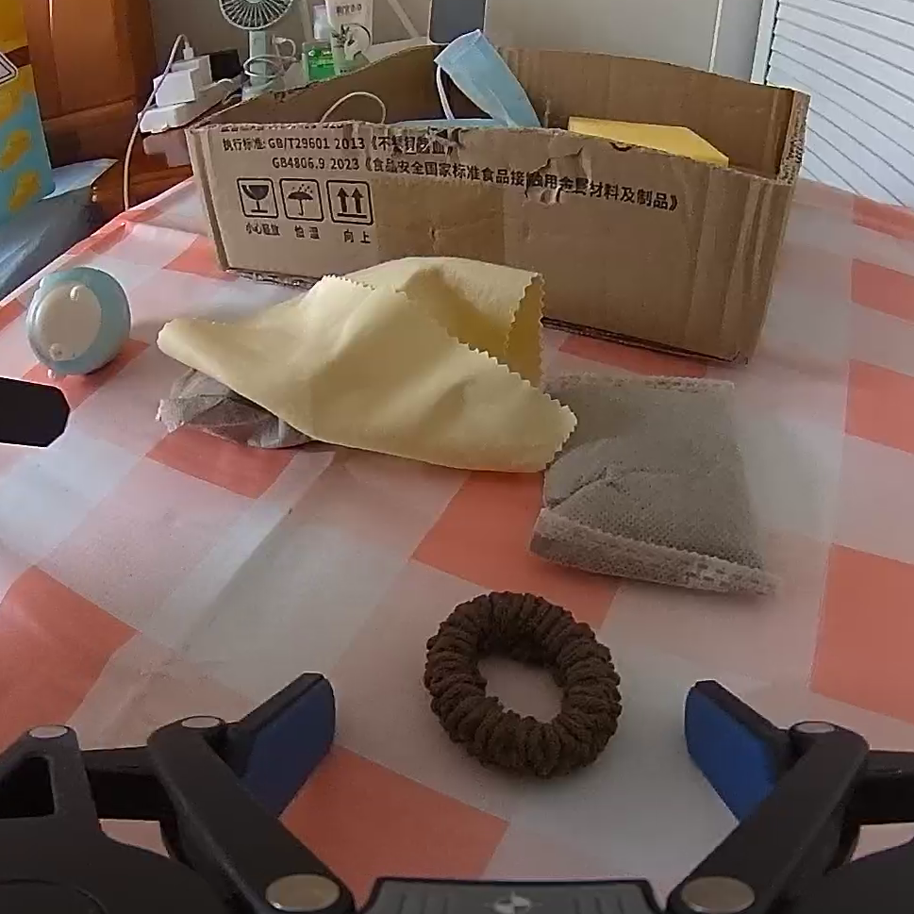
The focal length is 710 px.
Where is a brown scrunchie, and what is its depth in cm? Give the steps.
Location: (506, 623)
Edges: (441, 625), (604, 745)
Span in pixels = sqrt((604 - 441)**2 + (745 - 625)**2) = 202 px
True span ~ 4.6 cm
Depth = focal length * true span / span in pixels = 710 * 4.6 / 202 = 16.2 cm
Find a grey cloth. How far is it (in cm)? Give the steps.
Location: (642, 495)
Edges: (548, 468), (747, 489)
Span in pixels = sqrt((747 - 548)**2 + (489 - 468)**2) = 200 px
True span ~ 5.8 cm
Depth = focal length * true span / span in pixels = 710 * 5.8 / 200 = 20.6 cm
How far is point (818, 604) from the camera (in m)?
0.182
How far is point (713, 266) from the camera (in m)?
0.224
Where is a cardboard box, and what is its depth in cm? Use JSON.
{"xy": [654, 248], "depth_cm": 22.8}
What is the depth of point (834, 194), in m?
0.398
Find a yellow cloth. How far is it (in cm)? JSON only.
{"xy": [418, 358], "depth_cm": 20.3}
